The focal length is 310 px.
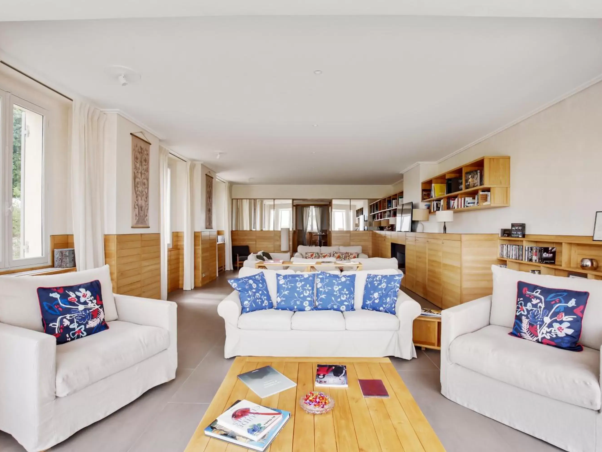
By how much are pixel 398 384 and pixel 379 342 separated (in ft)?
3.67

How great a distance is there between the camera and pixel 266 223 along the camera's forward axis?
10365 mm

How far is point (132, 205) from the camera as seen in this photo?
4173mm

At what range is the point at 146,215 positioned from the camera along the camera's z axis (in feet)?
14.9

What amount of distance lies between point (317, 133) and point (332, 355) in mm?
3104

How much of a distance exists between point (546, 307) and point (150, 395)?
299cm

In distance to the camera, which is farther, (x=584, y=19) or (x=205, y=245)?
(x=205, y=245)

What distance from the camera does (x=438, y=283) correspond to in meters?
4.89

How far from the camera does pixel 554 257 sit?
10.7 ft

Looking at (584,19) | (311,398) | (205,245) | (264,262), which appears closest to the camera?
(311,398)

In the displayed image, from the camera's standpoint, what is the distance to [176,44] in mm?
2368

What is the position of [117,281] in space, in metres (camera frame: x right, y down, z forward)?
(-2.23, 0.68, 3.83)

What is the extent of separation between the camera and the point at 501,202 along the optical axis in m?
4.13

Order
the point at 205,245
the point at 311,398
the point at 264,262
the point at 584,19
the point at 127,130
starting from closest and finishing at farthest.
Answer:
the point at 311,398, the point at 584,19, the point at 127,130, the point at 264,262, the point at 205,245

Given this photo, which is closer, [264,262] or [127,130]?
[127,130]

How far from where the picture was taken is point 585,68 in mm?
2620

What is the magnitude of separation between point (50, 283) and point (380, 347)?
2742 millimetres

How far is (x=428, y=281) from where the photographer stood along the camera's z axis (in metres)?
5.28

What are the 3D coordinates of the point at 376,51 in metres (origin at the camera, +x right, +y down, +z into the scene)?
(0.60, -1.37, 2.44)

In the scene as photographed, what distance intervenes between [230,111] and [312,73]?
4.45ft

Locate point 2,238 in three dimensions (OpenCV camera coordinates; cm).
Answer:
(-266, 11, 284)

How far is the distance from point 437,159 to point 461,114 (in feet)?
8.83

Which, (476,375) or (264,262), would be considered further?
(264,262)
